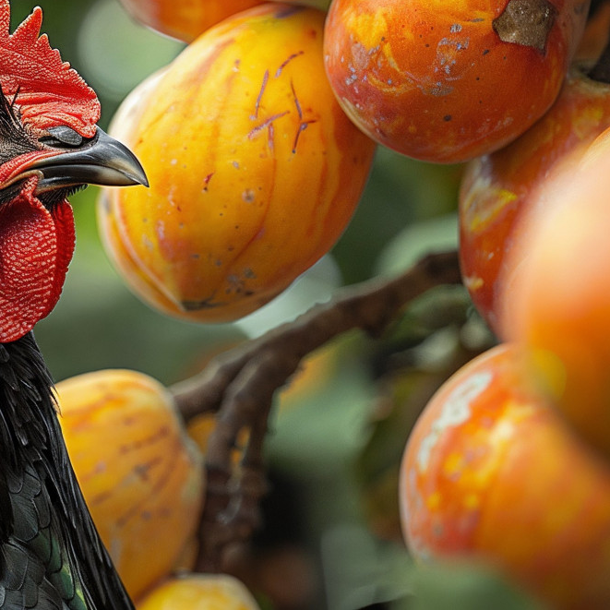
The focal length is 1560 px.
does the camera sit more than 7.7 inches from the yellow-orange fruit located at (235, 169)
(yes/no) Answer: yes
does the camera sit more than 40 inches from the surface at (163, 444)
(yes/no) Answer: no
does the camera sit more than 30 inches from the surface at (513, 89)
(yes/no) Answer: no
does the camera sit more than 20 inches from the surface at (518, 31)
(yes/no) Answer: no
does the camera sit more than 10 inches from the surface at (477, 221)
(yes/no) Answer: yes
